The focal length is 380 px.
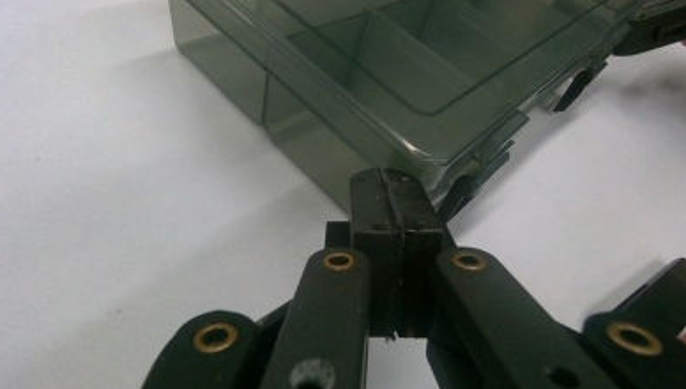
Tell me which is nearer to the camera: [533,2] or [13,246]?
[13,246]

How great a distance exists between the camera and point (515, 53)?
0.155m

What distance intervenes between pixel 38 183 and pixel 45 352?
5.4 centimetres

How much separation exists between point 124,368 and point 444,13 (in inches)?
7.02

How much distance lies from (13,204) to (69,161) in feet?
0.067

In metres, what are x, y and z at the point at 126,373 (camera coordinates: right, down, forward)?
(-0.055, 0.046, 0.096)

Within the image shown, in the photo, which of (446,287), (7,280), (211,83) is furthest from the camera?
(211,83)

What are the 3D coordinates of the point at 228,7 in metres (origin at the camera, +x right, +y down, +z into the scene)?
(-0.037, -0.060, 0.122)

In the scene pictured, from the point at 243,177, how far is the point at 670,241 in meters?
0.189

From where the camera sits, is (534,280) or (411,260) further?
(534,280)

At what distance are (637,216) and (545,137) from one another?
55 mm

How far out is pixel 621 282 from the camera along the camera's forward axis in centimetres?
15.2

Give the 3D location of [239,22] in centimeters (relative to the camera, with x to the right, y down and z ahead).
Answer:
(-3.3, -5.5, 12.2)

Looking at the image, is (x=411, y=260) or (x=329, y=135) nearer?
(x=411, y=260)

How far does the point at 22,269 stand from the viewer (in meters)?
0.104

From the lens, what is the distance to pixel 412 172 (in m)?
0.101

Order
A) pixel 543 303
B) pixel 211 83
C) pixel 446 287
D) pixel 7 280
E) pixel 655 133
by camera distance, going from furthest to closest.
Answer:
pixel 655 133, pixel 211 83, pixel 543 303, pixel 7 280, pixel 446 287

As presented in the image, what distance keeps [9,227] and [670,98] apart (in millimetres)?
352

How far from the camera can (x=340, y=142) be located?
118 millimetres

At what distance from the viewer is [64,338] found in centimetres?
9.7

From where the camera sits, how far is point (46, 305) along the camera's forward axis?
0.329 feet

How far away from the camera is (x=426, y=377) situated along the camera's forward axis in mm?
113

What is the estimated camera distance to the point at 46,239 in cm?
11.0
